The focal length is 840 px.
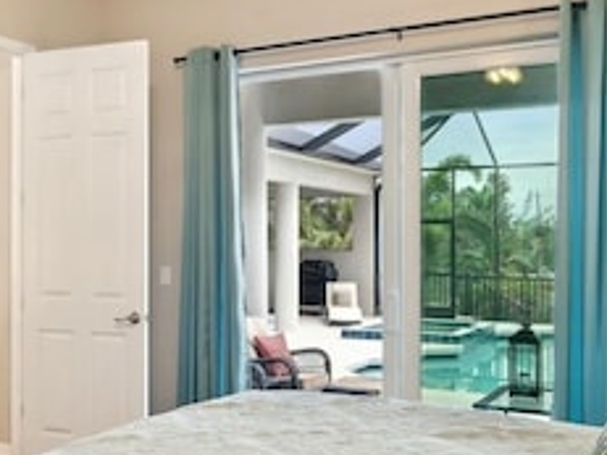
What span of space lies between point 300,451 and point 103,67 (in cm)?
287

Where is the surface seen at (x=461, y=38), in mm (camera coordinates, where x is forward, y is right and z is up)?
(4196, 738, 914)

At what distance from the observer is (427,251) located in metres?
4.34

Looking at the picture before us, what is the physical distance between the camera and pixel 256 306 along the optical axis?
6247 mm

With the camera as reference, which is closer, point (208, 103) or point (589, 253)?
point (589, 253)

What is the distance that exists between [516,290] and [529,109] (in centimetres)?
87

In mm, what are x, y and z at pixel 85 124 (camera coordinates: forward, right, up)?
(4388, -1178, 549)

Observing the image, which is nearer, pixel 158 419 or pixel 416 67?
pixel 158 419

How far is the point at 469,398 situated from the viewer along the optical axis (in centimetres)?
434

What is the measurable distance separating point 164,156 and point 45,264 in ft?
3.09

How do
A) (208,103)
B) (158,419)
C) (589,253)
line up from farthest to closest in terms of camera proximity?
(208,103)
(589,253)
(158,419)

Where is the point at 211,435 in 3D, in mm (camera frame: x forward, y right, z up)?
(2174, -247, -542)

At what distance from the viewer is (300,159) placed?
7.35 m

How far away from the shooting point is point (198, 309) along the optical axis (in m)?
4.58

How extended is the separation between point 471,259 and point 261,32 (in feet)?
5.40

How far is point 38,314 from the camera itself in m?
4.48

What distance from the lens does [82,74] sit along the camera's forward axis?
14.4 ft

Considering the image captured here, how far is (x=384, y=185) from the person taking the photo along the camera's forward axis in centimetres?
440

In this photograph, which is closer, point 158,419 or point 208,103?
point 158,419

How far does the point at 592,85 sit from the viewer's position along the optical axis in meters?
3.82

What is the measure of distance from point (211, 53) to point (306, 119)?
1.05 m

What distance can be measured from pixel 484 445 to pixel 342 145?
5.49m

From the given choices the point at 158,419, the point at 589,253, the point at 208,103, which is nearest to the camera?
the point at 158,419
